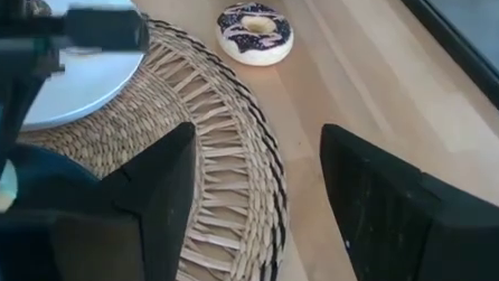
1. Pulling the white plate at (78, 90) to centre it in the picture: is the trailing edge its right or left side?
left
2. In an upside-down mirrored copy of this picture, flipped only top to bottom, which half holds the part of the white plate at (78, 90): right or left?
left
